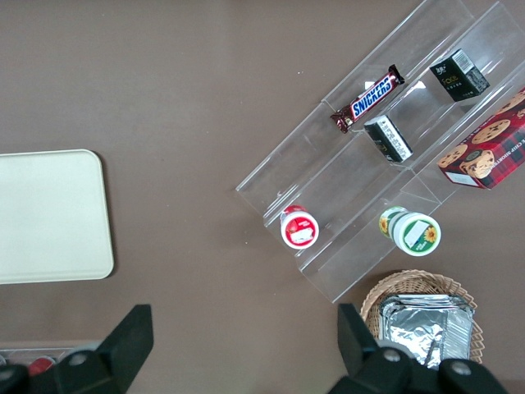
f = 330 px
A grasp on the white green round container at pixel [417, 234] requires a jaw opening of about 5 cm.
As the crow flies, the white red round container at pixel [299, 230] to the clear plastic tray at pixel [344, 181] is 23 cm.
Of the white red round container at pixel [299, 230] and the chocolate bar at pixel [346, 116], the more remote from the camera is the chocolate bar.
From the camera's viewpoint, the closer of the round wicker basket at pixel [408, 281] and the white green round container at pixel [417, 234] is the white green round container.
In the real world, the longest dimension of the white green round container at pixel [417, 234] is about 8 cm.
